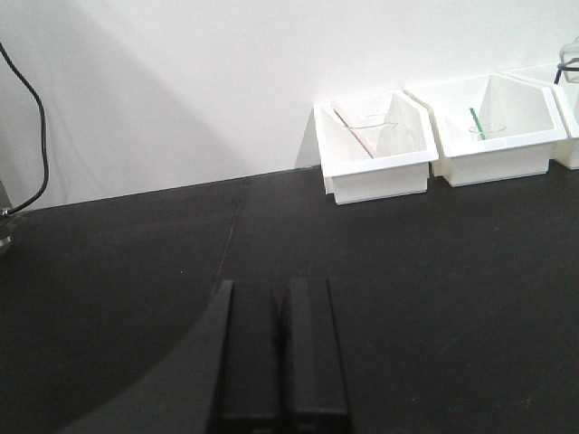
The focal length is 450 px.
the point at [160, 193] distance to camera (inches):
34
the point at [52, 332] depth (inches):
19
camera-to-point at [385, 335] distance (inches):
15
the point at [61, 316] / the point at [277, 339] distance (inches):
19
